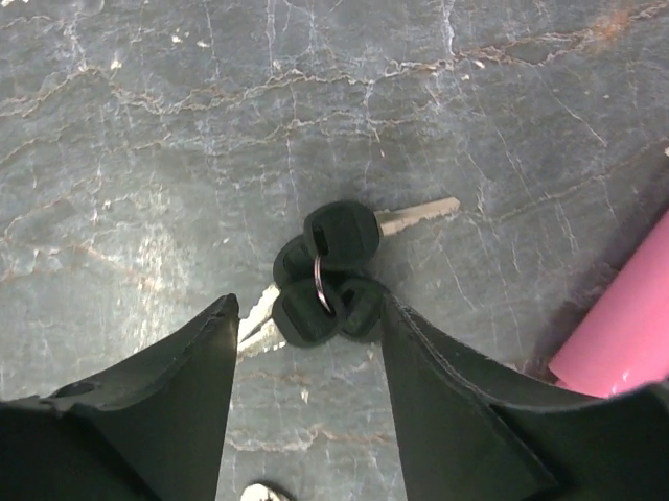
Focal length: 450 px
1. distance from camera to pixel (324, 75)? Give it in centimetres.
17.8
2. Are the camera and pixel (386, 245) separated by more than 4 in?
yes
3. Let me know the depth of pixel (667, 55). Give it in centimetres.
18.1
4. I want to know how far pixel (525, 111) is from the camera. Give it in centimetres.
18.2
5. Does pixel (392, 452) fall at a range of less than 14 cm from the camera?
no
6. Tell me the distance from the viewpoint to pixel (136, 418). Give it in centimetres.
6.7
